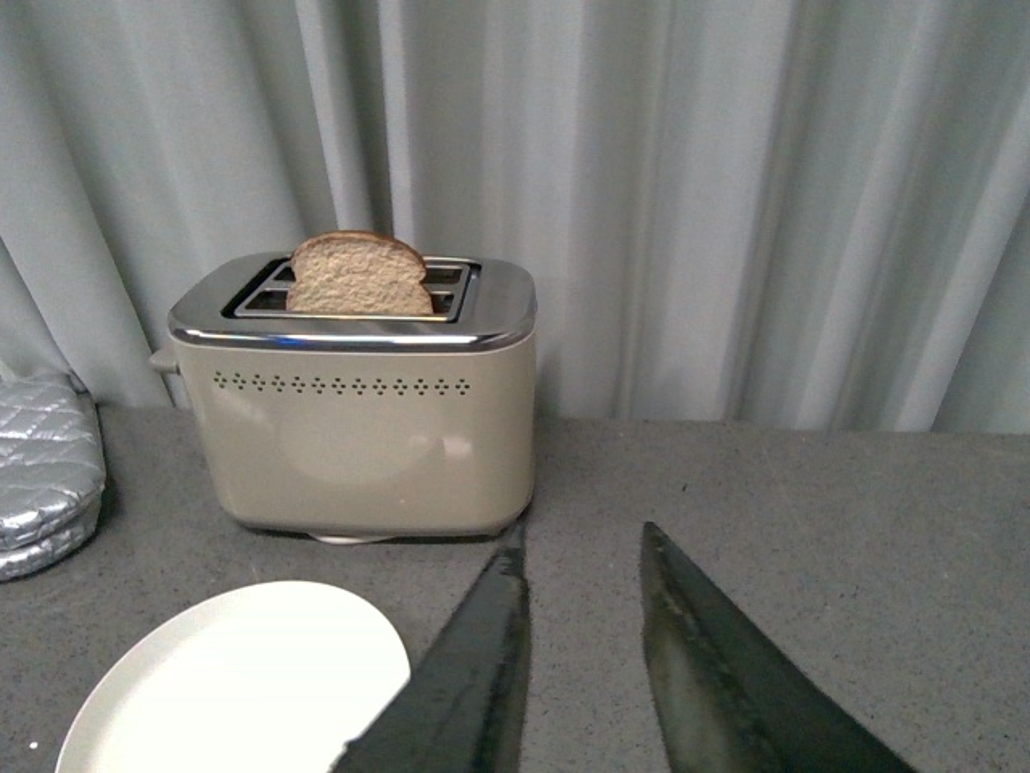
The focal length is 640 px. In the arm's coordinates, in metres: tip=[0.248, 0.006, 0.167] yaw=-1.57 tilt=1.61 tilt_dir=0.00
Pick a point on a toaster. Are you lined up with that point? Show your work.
Toaster: pixel (348, 427)
Where the gripper would land if it went straight down: below the picture
Error right in the picture ≈ -0.123 m
Error up in the picture ≈ 0.291 m
Picture right, in the arm's axes = (cos(yaw), sin(yaw)) = (cos(-1.57), sin(-1.57)) = (0.001, -1.000)
Picture up, in the arm's axes = (-sin(yaw), cos(yaw)) = (1.000, 0.001)
Move = error right × picture right + error up × picture up = -0.123 × (0.001, -1.000) + 0.291 × (1.000, 0.001) = (0.291, 0.123) m
New position = tip + move = (0.248, 0.006) + (0.291, 0.123) = (0.539, 0.129) m
Distance to move = √(0.291² + 0.123²) = 0.316 m
Lined up (within 0.02 m)? 0.316 ≥ 0.02, so no
